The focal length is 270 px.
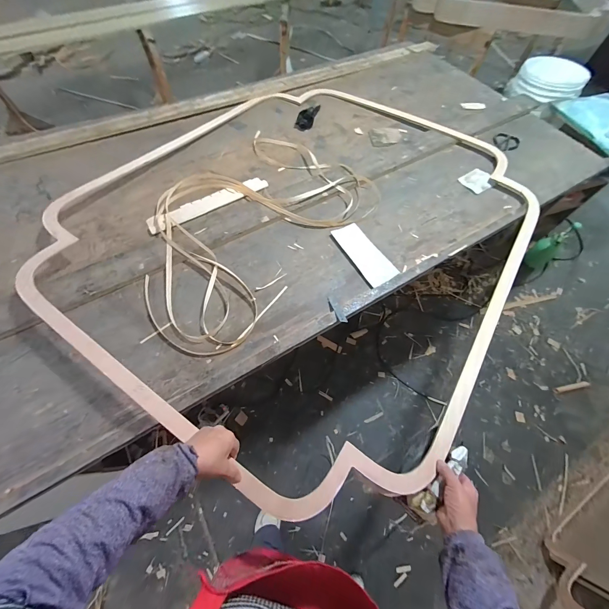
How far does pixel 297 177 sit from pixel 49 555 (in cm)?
104.7

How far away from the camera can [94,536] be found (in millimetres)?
320

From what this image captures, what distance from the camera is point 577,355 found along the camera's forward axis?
1.85 m

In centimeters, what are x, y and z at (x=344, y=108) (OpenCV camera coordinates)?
(18.2, -90.0, 125.2)

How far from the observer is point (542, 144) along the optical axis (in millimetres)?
1253

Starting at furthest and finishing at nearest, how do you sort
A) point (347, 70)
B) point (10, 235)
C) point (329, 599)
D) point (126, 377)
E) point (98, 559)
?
point (347, 70)
point (10, 235)
point (126, 377)
point (98, 559)
point (329, 599)

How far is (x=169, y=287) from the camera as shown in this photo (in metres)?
0.76

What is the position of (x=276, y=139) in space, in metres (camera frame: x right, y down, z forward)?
(-0.115, -0.686, 1.133)

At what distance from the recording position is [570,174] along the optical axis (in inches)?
44.62

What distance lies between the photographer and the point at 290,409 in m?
1.44

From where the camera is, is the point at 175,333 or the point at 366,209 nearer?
the point at 175,333

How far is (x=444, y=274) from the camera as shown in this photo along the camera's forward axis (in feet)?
6.12

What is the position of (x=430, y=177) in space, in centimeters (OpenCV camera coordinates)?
(48.5, -49.1, 105.0)

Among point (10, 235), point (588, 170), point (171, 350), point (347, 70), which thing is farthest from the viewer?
point (347, 70)

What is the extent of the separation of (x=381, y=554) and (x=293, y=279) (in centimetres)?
128.5

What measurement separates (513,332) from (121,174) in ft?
7.27

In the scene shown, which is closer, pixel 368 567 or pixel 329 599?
pixel 329 599

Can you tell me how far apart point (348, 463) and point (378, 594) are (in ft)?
3.54

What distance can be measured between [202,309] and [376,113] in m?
1.18

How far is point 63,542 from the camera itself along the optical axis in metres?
0.30

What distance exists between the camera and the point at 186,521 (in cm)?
122.4

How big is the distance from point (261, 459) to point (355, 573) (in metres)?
0.60
